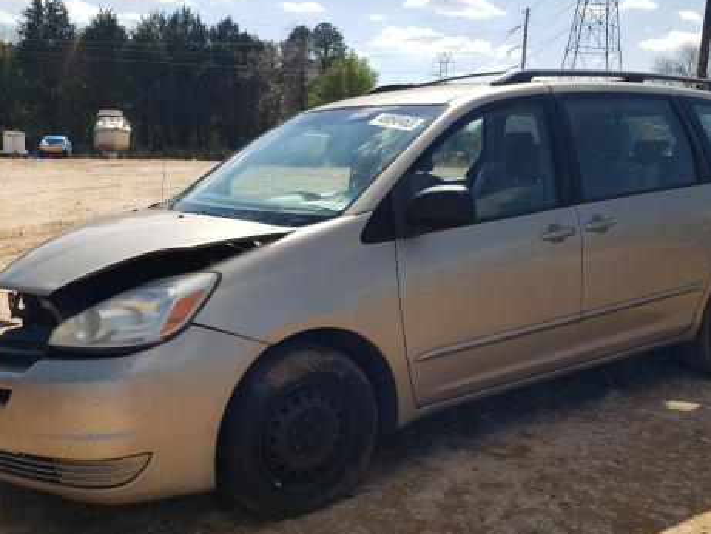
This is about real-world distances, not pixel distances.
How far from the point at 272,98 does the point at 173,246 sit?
6582cm

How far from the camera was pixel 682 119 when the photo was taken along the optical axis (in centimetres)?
477

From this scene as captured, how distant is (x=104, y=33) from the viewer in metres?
60.2

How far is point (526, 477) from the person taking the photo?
11.6ft

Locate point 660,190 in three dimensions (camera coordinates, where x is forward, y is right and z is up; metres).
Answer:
(4.44, 1.75, 0.44)

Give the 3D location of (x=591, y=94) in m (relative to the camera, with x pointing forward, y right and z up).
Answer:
(4.33, 1.31, 0.95)

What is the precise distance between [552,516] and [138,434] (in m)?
1.70

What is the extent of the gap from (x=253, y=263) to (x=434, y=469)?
138 centimetres

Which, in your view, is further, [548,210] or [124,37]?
[124,37]

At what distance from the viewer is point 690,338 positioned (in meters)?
4.81

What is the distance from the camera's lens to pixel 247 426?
2.95 m

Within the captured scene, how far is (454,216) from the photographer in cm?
330

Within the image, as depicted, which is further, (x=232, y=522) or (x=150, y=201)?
(x=150, y=201)

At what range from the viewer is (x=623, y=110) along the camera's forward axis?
447cm

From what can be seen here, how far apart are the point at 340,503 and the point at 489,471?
0.77m

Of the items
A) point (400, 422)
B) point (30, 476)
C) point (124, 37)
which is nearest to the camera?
point (30, 476)

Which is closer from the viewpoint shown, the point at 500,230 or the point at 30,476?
the point at 30,476

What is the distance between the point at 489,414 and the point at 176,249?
2.17 metres

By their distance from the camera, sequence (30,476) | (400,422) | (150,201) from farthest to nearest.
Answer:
(150,201) → (400,422) → (30,476)

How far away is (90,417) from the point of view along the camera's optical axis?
2.74 meters

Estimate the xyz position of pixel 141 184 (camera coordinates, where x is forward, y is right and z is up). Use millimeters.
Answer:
(18747, -5053, 1939)

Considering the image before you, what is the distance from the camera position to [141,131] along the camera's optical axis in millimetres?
63195

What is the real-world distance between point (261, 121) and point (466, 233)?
6457cm
